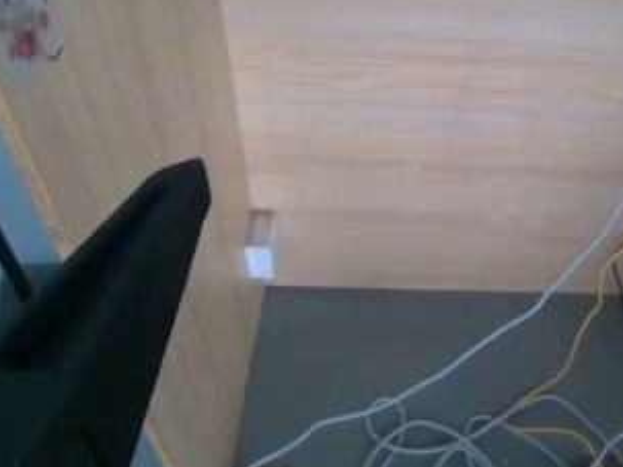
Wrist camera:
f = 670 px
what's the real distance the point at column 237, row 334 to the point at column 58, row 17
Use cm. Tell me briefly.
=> About 68.4 centimeters.
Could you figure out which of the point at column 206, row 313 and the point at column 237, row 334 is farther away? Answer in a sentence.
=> I'd go with the point at column 237, row 334.
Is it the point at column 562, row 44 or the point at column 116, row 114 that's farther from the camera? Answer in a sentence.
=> The point at column 562, row 44 is farther.
